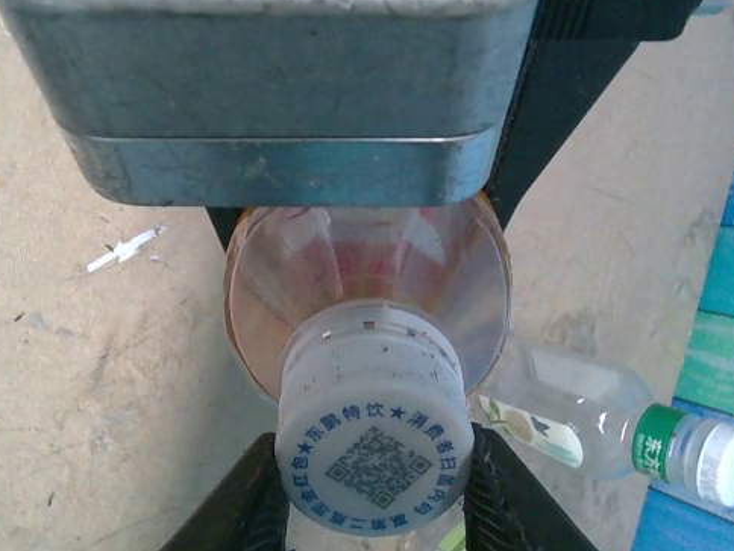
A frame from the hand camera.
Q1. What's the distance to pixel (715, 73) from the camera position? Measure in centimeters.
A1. 56.2

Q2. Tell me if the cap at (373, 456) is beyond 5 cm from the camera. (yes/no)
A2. Yes

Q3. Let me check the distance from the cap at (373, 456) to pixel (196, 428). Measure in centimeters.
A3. 22.9

